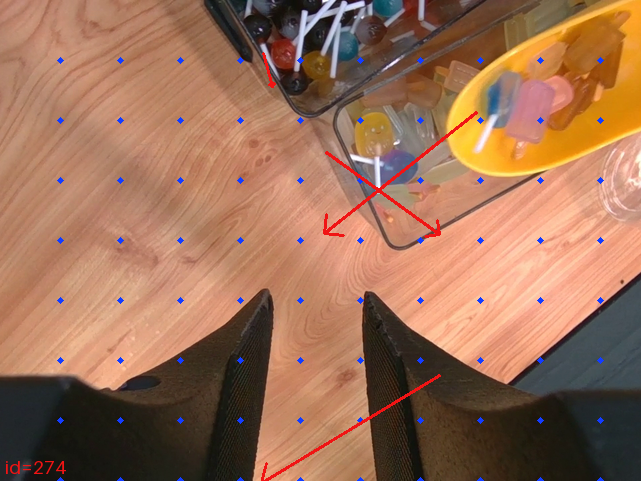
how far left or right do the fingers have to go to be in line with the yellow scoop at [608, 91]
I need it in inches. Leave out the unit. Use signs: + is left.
-5.4
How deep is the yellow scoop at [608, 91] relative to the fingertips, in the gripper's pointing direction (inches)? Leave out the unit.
4.2
